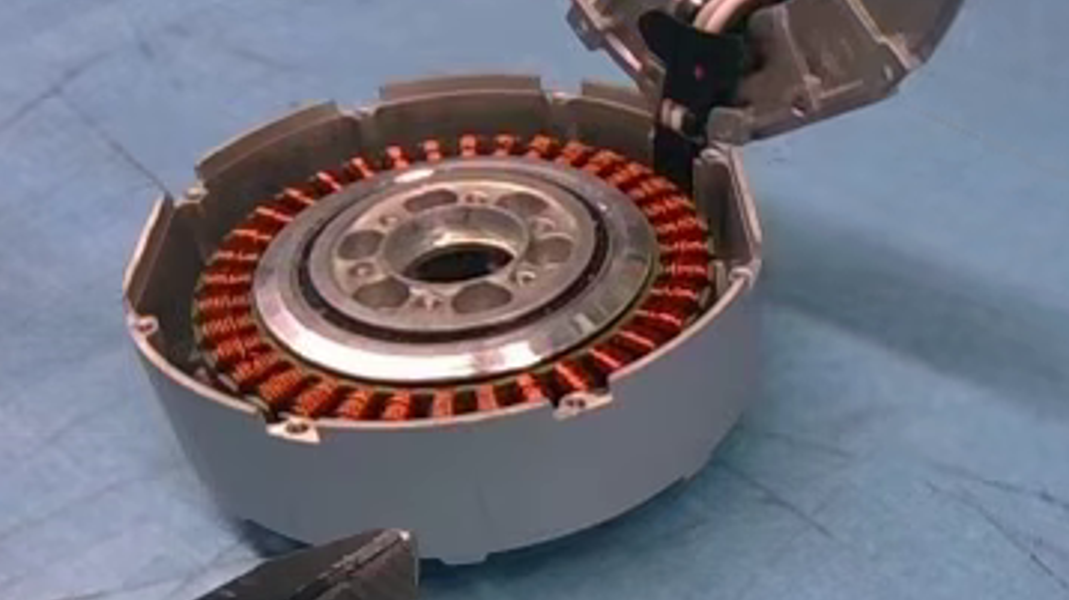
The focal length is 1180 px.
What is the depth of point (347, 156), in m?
0.22
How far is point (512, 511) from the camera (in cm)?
16.3
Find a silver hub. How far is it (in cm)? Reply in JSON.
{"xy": [473, 270], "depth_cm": 19.7}
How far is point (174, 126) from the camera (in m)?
0.27
